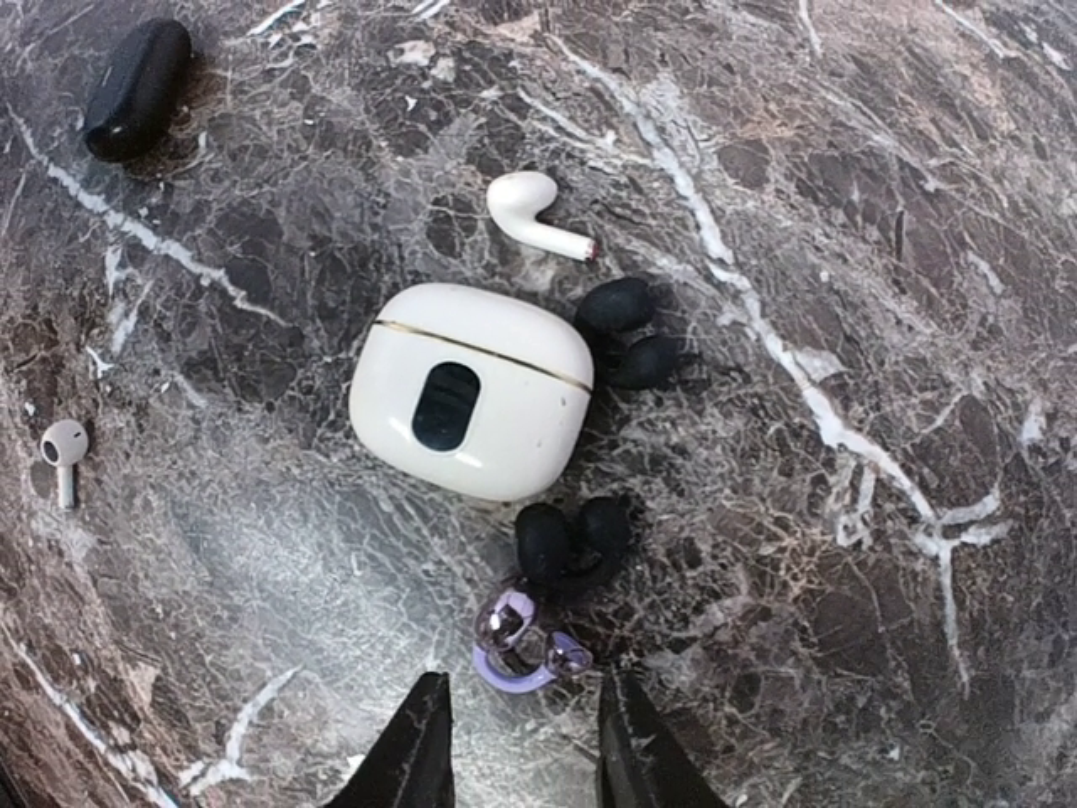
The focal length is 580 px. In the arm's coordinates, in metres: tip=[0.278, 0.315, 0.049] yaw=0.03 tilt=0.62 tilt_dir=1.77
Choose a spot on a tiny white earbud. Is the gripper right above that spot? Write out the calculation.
Tiny white earbud: at (522, 194)
Going straight down, the gripper lands at: (543, 649)
Error right in the picture ≈ -0.004 m
Error up in the picture ≈ 0.110 m
Picture right, in the arm's axes = (cos(yaw), sin(yaw)) = (cos(0.03), sin(0.03)) = (1.000, 0.030)
Picture up, in the arm's axes = (-sin(yaw), cos(yaw)) = (-0.030, 1.000)
Move = error right × picture right + error up × picture up = -0.004 × (1.000, 0.030) + 0.110 × (-0.030, 1.000) = (-0.007, 0.110) m
New position = tip + move = (0.278, 0.315) + (-0.007, 0.110) = (0.271, 0.425) m
Distance to move = √((-0.007)² + 0.110²) = 0.110 m
Lined up (within 0.02 m)? 0.110 ≥ 0.02, so no
